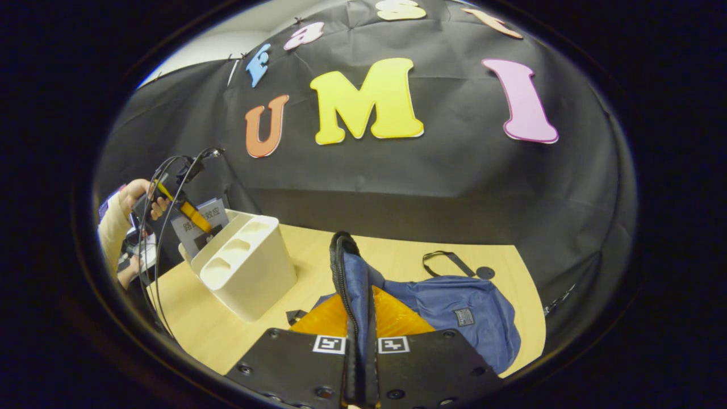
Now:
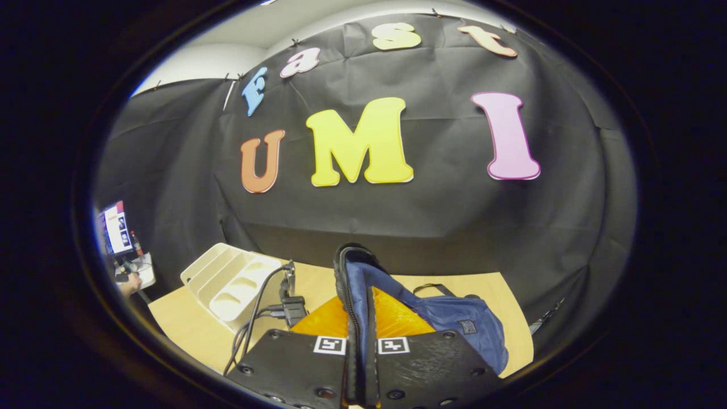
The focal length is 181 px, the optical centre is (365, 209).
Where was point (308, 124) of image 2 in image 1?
[312, 85]
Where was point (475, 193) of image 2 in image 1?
[491, 151]
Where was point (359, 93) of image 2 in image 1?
[365, 56]
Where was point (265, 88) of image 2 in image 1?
[269, 61]
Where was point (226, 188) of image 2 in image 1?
[231, 157]
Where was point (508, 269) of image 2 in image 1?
[523, 243]
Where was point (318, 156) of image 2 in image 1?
[322, 115]
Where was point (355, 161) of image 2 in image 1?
[361, 116]
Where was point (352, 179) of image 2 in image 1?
[358, 135]
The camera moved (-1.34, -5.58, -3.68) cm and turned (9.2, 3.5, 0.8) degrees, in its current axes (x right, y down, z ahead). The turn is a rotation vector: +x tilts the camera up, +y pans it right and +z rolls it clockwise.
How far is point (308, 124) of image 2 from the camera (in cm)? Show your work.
Match in image 1: (312, 85)
Lens distortion: too large to triangulate
Depth ~ 57.6 cm
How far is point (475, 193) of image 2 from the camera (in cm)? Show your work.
Match in image 1: (491, 151)
Lens distortion: too large to triangulate
Depth ~ 42.1 cm
